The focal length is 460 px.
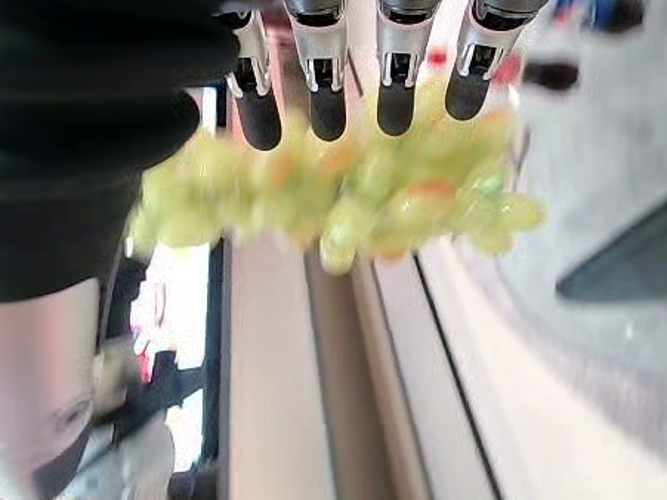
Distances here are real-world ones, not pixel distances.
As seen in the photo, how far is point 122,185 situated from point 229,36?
22 millimetres

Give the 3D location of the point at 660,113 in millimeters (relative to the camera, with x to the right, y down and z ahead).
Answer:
(374, -156, 504)

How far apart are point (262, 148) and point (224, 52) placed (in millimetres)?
140

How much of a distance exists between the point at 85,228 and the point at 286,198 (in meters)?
0.155

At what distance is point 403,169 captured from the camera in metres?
0.207

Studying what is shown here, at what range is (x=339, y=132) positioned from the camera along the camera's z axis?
175 mm

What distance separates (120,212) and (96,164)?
0.036ft

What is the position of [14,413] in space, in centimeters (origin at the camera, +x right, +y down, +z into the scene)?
(-4.3, 2.2, 6.6)

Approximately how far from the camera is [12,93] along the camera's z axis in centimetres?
4.3

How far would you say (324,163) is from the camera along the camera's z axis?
209mm

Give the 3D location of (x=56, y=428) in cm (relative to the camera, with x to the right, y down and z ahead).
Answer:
(-3.9, 2.5, 6.9)

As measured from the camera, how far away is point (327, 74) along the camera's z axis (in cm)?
13.4

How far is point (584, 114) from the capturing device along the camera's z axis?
0.603 meters

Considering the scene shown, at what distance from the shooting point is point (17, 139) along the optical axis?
0.147ft

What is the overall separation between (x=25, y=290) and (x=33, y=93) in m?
0.025

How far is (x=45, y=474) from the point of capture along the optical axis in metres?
0.071

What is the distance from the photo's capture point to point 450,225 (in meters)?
0.213
